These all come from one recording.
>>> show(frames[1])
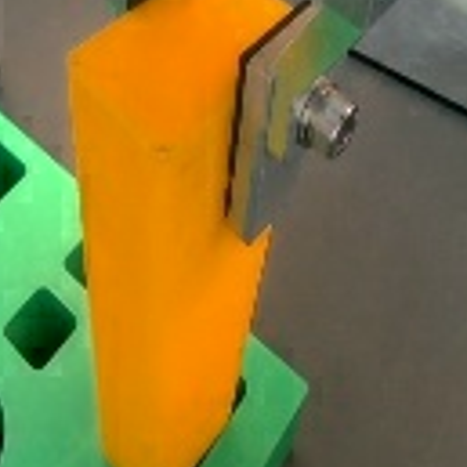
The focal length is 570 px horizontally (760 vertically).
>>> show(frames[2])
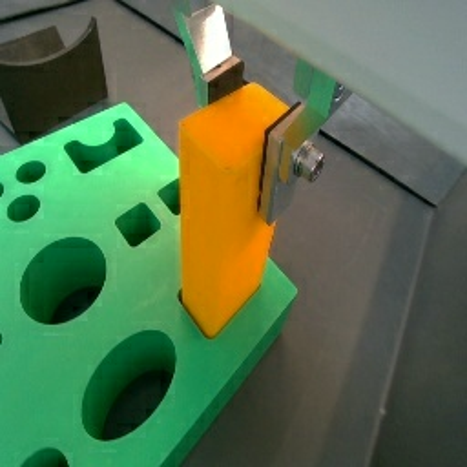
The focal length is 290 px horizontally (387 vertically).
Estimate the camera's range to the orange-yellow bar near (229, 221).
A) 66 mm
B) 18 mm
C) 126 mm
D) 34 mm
C
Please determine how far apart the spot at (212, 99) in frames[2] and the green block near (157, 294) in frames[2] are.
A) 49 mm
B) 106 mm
B
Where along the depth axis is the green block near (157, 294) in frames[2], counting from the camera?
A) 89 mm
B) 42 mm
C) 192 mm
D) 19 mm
C
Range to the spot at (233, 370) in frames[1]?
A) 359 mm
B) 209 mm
B
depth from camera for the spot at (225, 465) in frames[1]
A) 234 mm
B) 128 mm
A
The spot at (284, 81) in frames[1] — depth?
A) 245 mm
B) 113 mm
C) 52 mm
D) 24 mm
B
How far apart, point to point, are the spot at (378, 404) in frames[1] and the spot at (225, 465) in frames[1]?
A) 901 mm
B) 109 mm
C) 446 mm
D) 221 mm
B
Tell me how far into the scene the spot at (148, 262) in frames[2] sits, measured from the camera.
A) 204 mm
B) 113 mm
A
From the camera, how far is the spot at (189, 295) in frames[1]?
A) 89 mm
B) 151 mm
B
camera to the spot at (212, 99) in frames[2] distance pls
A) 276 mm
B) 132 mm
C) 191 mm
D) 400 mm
B
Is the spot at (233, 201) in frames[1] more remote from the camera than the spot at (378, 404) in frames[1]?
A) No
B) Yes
A
